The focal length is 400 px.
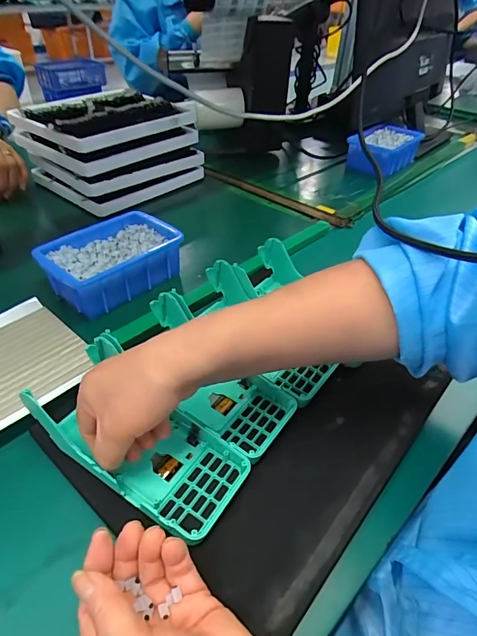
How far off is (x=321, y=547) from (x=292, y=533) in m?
0.021

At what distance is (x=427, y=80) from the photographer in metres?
0.873

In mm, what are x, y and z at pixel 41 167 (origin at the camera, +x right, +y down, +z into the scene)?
(-330, -251, 673)

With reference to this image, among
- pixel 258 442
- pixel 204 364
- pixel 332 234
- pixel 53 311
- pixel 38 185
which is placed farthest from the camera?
pixel 38 185

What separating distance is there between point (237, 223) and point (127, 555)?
0.504 meters

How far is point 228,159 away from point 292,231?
29.0cm

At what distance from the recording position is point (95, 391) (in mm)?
265

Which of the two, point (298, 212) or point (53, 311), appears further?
point (298, 212)

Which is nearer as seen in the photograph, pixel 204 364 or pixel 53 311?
pixel 204 364

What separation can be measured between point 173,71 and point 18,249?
0.500 metres

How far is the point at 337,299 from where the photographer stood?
0.265 metres

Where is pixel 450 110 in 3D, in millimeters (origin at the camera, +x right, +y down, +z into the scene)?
(519, -505, 1008)

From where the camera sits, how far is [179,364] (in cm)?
25.5

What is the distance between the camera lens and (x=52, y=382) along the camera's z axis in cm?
35.8

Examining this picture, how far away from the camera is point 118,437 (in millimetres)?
261

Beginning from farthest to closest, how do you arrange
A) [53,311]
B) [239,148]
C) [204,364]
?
[239,148] > [53,311] > [204,364]

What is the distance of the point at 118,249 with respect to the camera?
1.556ft

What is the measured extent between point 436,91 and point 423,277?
0.902m

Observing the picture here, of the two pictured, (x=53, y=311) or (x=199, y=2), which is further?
(x=199, y=2)

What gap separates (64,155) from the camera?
0.580 metres

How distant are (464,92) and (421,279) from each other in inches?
55.39

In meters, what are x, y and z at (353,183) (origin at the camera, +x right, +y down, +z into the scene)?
(0.209, -0.243, 0.737)

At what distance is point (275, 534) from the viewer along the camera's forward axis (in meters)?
0.279
